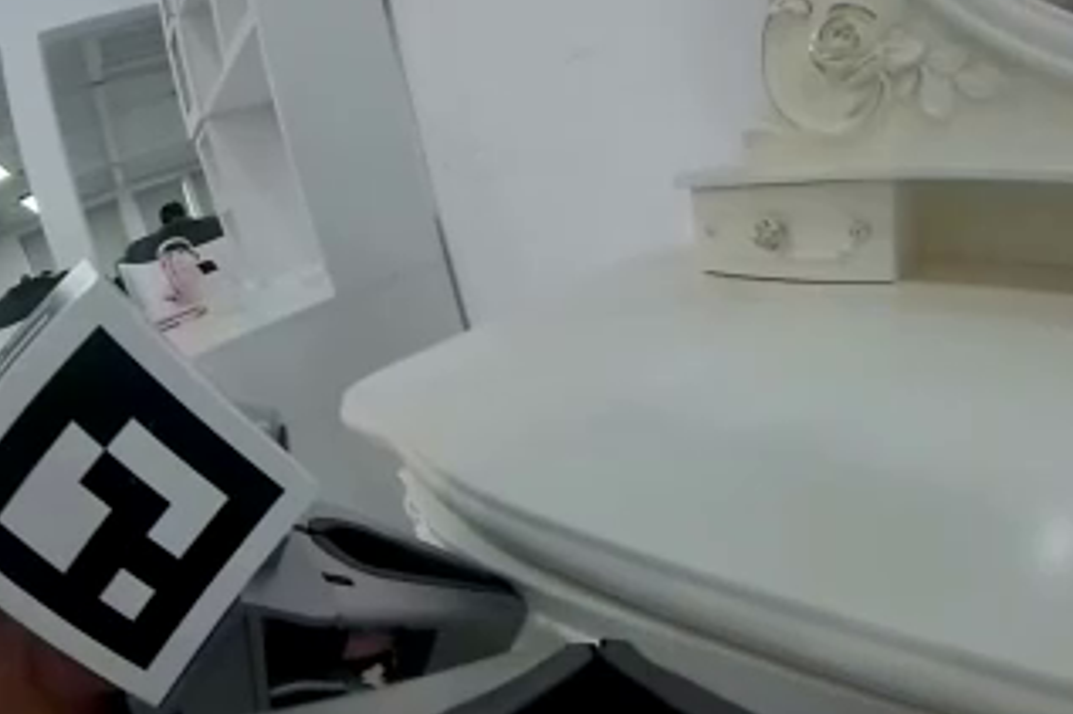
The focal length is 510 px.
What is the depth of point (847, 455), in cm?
19.1
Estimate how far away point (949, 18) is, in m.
0.304
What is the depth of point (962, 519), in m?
0.147
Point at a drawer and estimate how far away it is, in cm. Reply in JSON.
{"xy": [749, 228], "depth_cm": 38.9}
